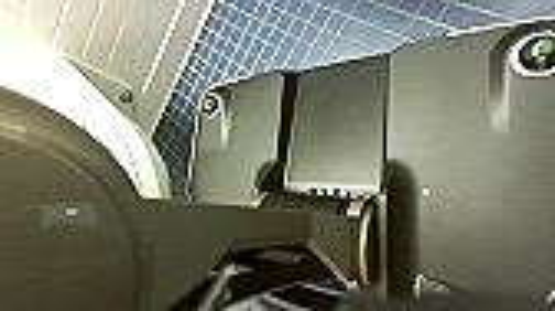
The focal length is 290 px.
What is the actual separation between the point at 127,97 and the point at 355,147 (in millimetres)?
867

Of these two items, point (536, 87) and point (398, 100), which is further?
point (398, 100)

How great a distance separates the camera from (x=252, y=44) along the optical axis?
3.154 feet

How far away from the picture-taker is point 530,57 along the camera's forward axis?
354mm

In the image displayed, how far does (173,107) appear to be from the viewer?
116.6 cm

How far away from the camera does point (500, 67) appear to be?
0.375 metres

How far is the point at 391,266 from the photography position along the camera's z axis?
405 mm

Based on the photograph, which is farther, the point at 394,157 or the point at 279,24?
the point at 279,24

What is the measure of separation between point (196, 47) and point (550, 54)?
103.1cm

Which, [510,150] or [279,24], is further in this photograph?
[279,24]

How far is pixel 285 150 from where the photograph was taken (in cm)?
55.7

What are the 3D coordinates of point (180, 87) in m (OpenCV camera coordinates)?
(-0.357, -0.281, 1.149)

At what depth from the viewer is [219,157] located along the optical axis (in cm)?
61.6

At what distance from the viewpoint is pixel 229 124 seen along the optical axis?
2.035 feet

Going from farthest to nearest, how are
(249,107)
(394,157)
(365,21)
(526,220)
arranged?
1. (365,21)
2. (249,107)
3. (394,157)
4. (526,220)

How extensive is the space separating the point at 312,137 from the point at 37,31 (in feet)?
2.630

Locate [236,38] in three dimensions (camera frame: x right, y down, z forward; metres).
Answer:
(-0.116, -0.418, 1.003)

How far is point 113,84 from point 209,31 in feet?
1.285

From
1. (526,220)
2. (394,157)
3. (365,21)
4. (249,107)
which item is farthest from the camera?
(365,21)

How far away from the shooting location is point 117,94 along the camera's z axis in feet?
3.280

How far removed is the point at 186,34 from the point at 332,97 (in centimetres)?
77.9

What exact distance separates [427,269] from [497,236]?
92 mm

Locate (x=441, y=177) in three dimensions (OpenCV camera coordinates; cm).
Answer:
(23.5, 2.6, 39.4)
